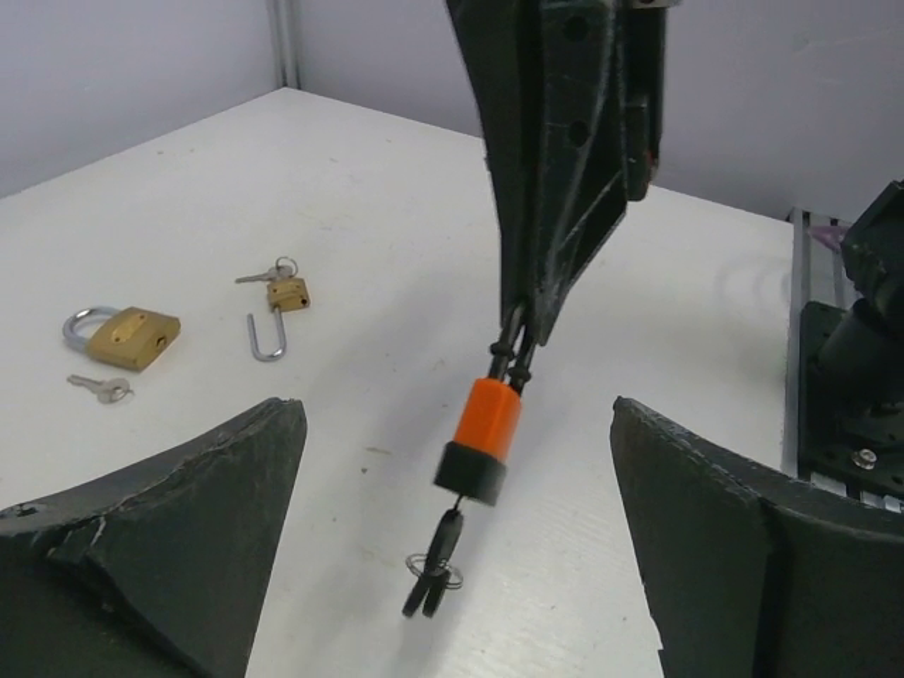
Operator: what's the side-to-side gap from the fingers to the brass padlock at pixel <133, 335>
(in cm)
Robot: left by 22.1
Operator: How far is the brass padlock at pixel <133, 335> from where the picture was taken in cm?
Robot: 37.6
